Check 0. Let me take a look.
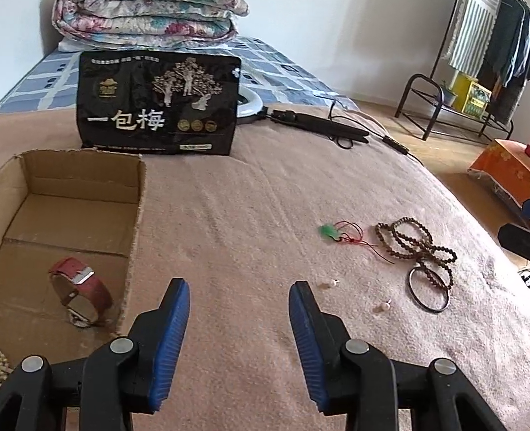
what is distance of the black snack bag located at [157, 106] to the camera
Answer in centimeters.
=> Approximately 39.6 cm.
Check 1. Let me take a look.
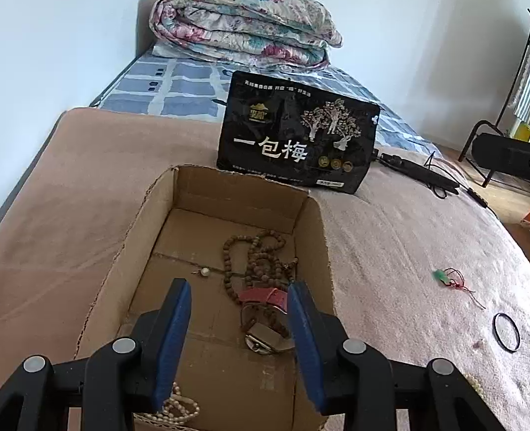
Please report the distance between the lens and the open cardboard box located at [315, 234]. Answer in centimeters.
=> Depth: 31.5 cm.
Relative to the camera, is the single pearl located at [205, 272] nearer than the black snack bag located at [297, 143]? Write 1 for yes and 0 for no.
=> 1
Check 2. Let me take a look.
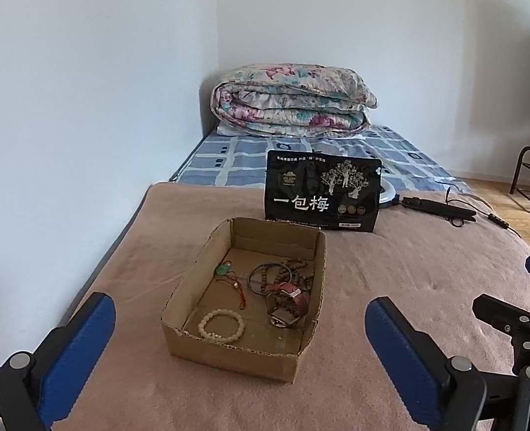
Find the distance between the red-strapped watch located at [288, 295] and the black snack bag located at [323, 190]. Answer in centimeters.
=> Looks like 29.4 cm.
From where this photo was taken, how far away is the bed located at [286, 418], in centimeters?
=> Its depth is about 27.9 cm.
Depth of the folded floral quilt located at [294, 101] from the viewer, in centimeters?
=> It's about 128.2 cm away.
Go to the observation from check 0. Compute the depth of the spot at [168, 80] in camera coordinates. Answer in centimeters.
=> Somewhere near 38.3 cm.
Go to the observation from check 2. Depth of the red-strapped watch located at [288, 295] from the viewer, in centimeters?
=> About 37.2 cm.
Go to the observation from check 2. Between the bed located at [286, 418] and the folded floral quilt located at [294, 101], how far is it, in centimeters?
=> Straight line: 123.9 cm.
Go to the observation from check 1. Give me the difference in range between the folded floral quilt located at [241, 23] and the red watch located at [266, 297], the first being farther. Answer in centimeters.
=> I'd say 73.9 cm.
